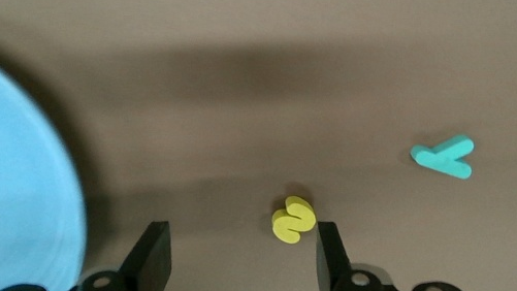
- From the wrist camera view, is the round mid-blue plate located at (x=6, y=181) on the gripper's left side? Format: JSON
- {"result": true}
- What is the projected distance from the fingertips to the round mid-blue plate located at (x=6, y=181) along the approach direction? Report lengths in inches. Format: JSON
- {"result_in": 1.6}
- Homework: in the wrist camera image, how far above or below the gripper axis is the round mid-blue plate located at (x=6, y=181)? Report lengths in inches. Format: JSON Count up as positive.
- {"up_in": 0.5}
